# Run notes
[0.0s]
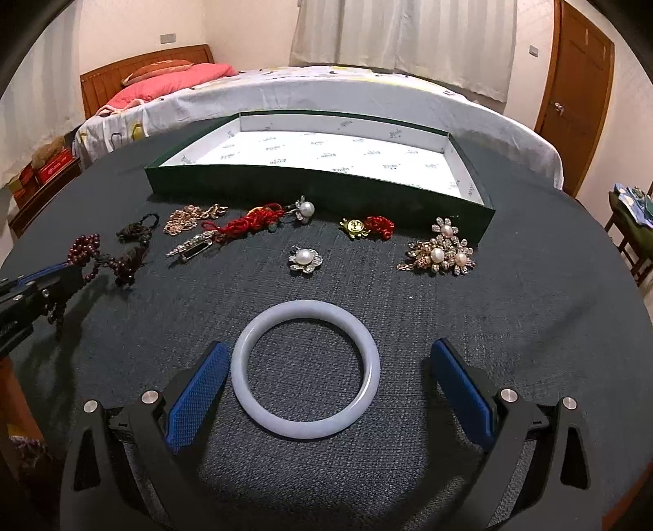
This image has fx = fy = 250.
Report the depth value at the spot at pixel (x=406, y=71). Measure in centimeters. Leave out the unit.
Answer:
129.0
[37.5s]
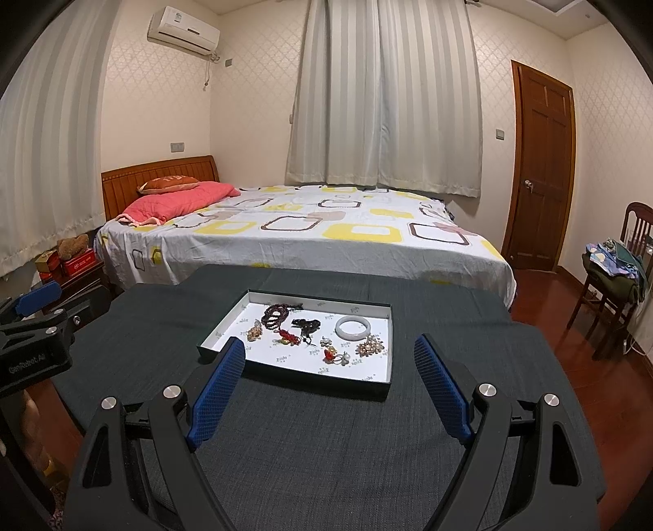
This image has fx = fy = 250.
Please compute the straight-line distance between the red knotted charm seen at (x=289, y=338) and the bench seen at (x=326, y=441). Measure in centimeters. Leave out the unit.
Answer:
21.3
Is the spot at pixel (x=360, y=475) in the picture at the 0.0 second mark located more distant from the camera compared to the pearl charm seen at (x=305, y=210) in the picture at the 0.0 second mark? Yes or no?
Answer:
No
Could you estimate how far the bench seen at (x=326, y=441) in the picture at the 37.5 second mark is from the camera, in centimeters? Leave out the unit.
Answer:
27.1
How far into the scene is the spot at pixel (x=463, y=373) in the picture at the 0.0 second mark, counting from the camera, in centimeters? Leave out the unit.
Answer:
8.0
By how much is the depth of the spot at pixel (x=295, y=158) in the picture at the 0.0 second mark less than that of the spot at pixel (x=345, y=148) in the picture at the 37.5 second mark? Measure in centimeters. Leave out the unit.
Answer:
158.1
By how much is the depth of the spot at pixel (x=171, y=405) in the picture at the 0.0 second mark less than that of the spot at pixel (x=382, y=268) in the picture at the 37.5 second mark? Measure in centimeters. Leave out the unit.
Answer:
67.4
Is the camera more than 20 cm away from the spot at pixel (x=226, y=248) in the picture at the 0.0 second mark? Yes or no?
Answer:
No
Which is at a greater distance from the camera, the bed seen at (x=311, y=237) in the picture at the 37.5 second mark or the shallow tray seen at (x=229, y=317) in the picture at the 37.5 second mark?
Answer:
bed
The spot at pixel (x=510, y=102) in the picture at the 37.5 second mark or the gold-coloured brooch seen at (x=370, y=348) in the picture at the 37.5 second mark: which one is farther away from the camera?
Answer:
spot at pixel (x=510, y=102) in the picture at the 37.5 second mark
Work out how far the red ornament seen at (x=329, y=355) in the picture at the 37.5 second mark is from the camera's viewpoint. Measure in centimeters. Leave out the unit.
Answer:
41.3
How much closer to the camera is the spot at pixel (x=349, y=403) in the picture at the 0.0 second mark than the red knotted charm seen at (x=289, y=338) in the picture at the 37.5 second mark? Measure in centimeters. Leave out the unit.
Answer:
35.1
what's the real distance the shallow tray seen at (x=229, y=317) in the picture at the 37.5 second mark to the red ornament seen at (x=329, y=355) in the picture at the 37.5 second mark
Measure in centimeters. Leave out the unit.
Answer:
22.5
